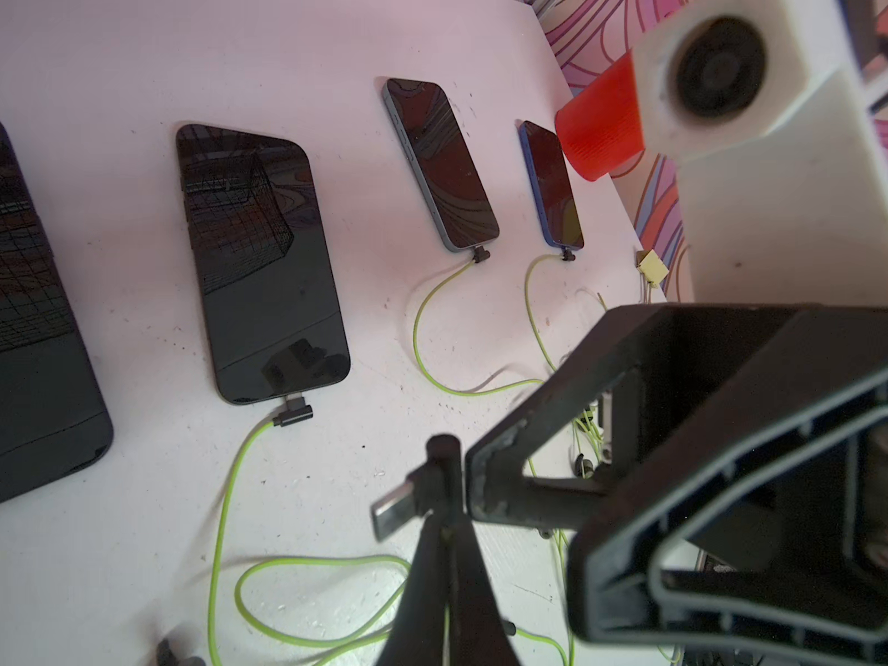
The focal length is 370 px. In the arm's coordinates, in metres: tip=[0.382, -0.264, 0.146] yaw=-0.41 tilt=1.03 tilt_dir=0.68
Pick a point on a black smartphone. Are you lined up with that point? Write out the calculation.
Black smartphone: at (267, 285)
Where the gripper would land if it went straight down: (286, 517)
Gap right in the image ≈ -0.029 m
Gap up in the image ≈ 0.113 m
Image right, in the arm's axes = (cos(yaw), sin(yaw)) = (cos(-0.41), sin(-0.41)) = (0.917, -0.399)
Image up, in the arm's axes = (-sin(yaw), cos(yaw)) = (0.399, 0.917)
Move = gap right × image right + gap up × image up = -0.029 × (0.917, -0.399) + 0.113 × (0.399, 0.917) = (0.018, 0.115) m
New position = tip + move = (0.382, -0.264) + (0.018, 0.115) = (0.400, -0.149) m
Distance to move = √(0.018² + 0.115²) = 0.116 m
Lined up (within 0.02 m)? 0.116 ≥ 0.02, so no
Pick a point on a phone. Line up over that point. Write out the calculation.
Phone: at (415, 100)
Where the gripper would land if it went straight down: (286, 517)
Gap right in the image ≈ 0.058 m
Gap up in the image ≈ 0.308 m
Image right, in the arm's axes = (cos(yaw), sin(yaw)) = (cos(-0.41), sin(-0.41)) = (0.917, -0.399)
Image up, in the arm's axes = (-sin(yaw), cos(yaw)) = (0.399, 0.917)
Move = gap right × image right + gap up × image up = 0.058 × (0.917, -0.399) + 0.308 × (0.399, 0.917) = (0.176, 0.259) m
New position = tip + move = (0.382, -0.264) + (0.176, 0.259) = (0.558, -0.005) m
Distance to move = √(0.176² + 0.259²) = 0.313 m
Already lined up (within 0.02 m)? 0.313 ≥ 0.02, so no
